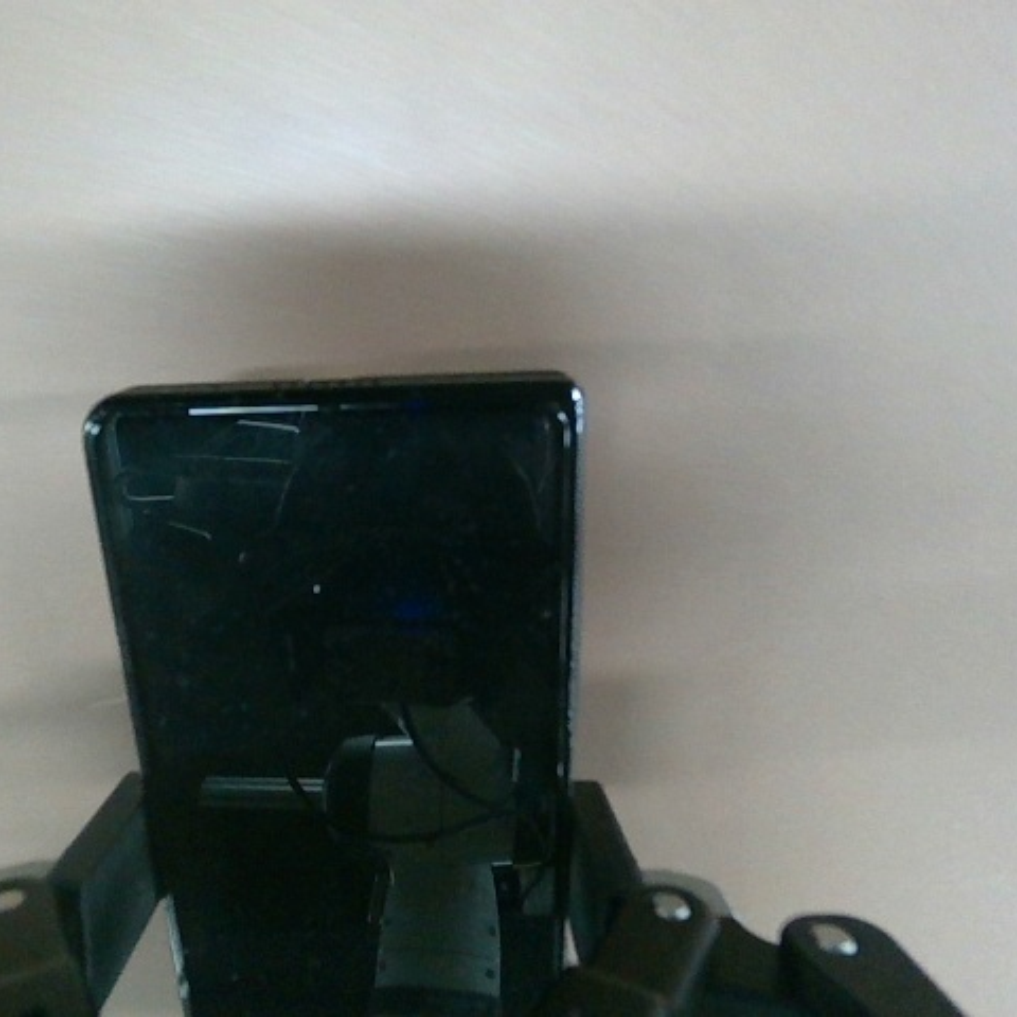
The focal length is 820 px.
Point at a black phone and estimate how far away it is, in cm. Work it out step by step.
Pixel: (342, 556)
Opposite edges: (130, 694), (571, 694)
Size in pixels = 571 − 130 = 441 px
Real size ≈ 6.7 cm
Depth = focal length × real size ÷ size in pixels = 820 × 6.7 ÷ 441 = 12.5 cm
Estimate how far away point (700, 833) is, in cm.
18.8
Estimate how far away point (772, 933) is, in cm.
19.8
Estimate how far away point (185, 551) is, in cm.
11.8
